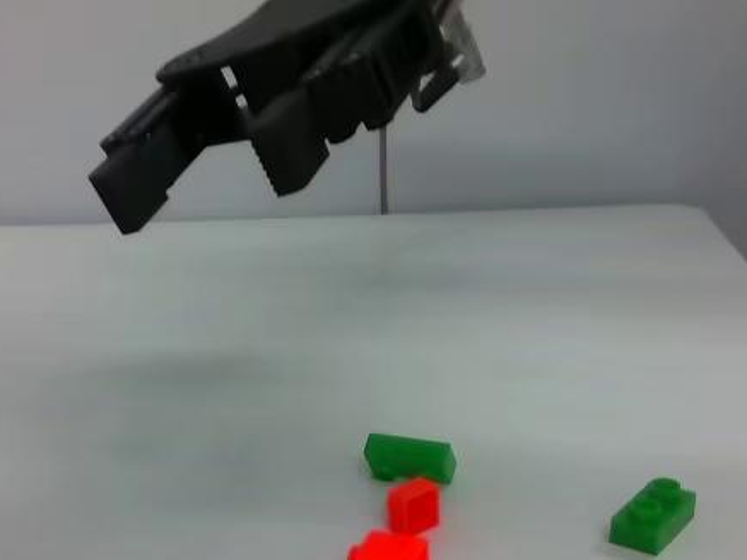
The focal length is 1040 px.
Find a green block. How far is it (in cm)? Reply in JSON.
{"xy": [650, 521], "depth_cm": 33.4}
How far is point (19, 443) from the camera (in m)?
0.449
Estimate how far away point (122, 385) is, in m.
0.504
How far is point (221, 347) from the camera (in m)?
0.543
